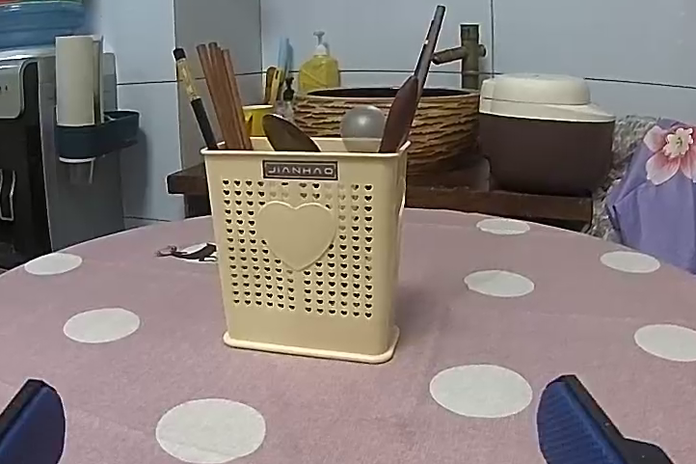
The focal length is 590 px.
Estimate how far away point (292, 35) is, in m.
1.479
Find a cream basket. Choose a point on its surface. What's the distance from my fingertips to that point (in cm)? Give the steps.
Where the fingertips would meet: at (305, 377), depth ≈ 12.9 cm
Cream basket: at (307, 229), depth ≈ 41.3 cm
Forward = object depth - fingertip depth = 41.3 - 12.9 = 28.4 cm
Right of the fingertips ≈ 0.3 cm
Down from the fingertips ≈ -2.6 cm
Distance = sqrt(forward^2 + right^2 + down^2) = sqrt(28.4^2 + 0.3^2 + (-2.6)^2) = 28.5 cm
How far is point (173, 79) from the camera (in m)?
1.180
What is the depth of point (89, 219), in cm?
119.0
